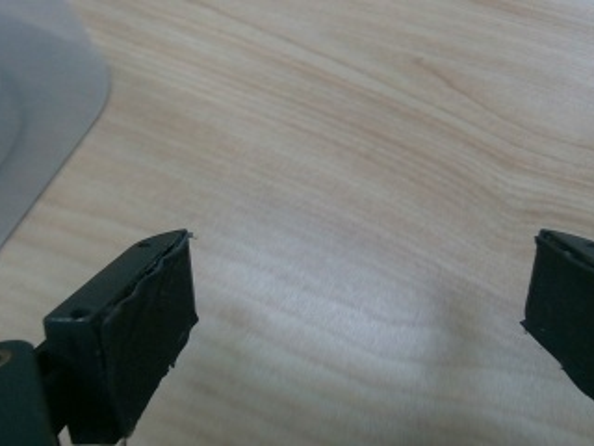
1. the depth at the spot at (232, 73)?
16 centimetres.
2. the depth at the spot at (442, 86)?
15 centimetres.
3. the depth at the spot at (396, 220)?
13 centimetres.
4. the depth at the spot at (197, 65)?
16 centimetres.
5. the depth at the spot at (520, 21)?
16 centimetres.
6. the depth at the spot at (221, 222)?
13 centimetres.
